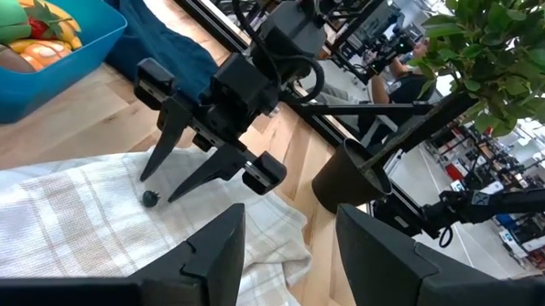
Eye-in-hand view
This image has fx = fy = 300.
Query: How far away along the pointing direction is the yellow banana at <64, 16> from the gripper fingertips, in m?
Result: About 0.279 m.
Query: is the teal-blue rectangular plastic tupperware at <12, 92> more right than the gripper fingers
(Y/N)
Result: N.
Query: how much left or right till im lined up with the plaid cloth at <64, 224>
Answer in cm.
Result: Left 15.9 cm.
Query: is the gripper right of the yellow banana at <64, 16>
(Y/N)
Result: Y.
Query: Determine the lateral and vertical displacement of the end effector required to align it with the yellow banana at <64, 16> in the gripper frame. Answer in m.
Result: Left 0.246 m, then up 0.103 m.
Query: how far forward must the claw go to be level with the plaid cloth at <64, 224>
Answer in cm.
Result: About 8.9 cm.
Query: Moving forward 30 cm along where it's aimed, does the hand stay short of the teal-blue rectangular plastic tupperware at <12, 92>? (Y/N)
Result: N.
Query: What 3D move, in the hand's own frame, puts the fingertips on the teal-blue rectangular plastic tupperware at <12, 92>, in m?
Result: Left 0.208 m, then up 0.032 m, then forward 0.135 m.
